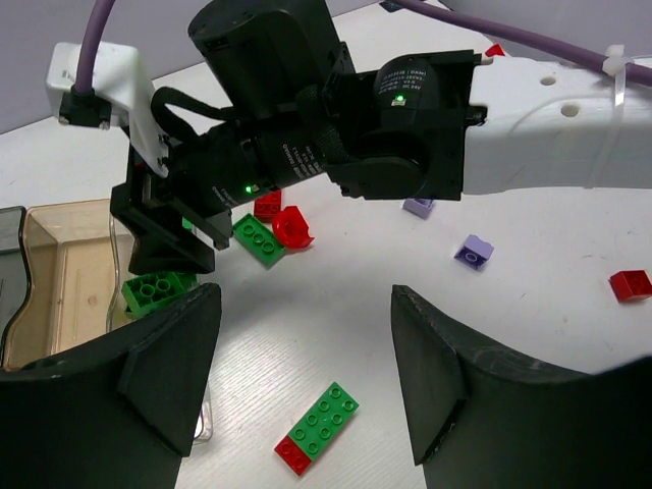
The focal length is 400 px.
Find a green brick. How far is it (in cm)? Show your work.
Pixel: (324, 420)
Opposite edges: (300, 447), (348, 394)
Apparent size = sqrt((348 - 300)^2 + (447 - 394)^2) = 72 px
Physical size ≈ 6.2 cm
Depth = focal length * physical size / apparent size = 400 * 6.2 / 72 = 34.4 cm
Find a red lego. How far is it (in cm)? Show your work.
Pixel: (630, 285)
Opposite edges: (629, 270), (631, 301)
Apparent size = sqrt((631 - 629)^2 + (301 - 270)^2) = 31 px
Physical size ≈ 3.6 cm
Depth = focal length * physical size / apparent size = 400 * 3.6 / 31 = 46.5 cm
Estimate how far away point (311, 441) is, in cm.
34.5
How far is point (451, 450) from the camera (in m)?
0.082
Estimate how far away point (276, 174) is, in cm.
26.9
